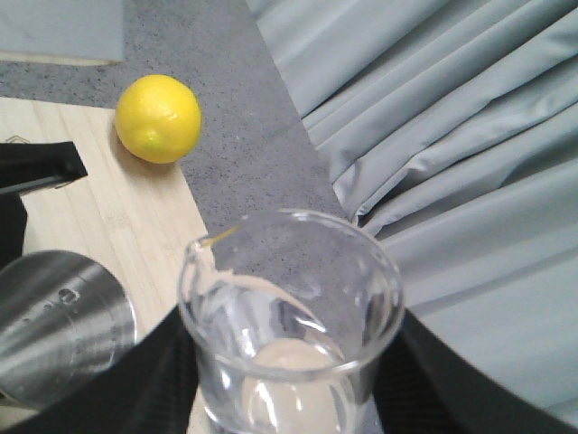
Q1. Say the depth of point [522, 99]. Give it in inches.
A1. approx. 21.9in

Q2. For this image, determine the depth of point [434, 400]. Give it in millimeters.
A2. approx. 74mm

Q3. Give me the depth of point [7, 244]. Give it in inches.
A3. approx. 7.5in

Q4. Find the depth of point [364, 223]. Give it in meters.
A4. approx. 0.682m

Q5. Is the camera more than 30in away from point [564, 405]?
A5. no

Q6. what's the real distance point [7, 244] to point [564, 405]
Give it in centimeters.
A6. approx. 65.4cm

